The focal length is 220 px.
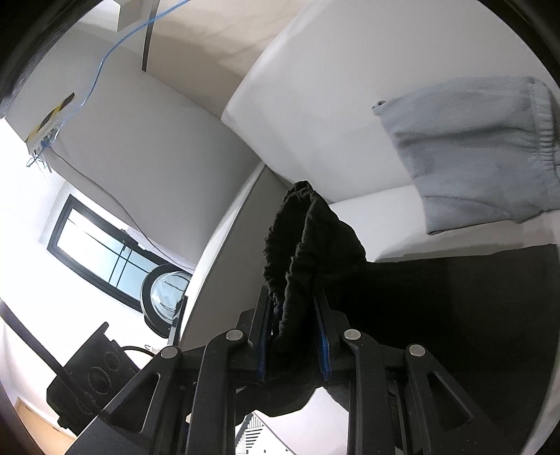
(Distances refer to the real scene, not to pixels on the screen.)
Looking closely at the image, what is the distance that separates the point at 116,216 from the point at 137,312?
2067mm

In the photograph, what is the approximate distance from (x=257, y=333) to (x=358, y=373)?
0.043 meters

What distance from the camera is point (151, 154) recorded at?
1.947ft

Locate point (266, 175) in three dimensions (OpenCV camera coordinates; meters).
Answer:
(-0.051, -0.190, 0.627)

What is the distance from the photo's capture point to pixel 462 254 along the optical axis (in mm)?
228

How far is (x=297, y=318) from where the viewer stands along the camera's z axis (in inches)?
4.00

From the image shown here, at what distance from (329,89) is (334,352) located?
39.7 cm

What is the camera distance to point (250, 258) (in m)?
0.592

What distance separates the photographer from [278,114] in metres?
0.428

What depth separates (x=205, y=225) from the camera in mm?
692

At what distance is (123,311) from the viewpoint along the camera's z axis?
1846 mm

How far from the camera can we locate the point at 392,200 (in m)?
0.401

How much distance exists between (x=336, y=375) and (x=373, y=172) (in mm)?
439

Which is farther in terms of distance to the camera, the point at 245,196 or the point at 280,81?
the point at 245,196

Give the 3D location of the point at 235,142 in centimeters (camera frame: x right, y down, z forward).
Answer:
(-18.1, -35.7, 73.2)

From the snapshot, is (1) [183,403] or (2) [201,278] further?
(2) [201,278]

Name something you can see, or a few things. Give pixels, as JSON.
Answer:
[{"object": "grey garment", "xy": [478, 168]}, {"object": "pants", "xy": [455, 298]}, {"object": "window", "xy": [105, 259]}]

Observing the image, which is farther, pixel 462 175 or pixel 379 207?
pixel 379 207
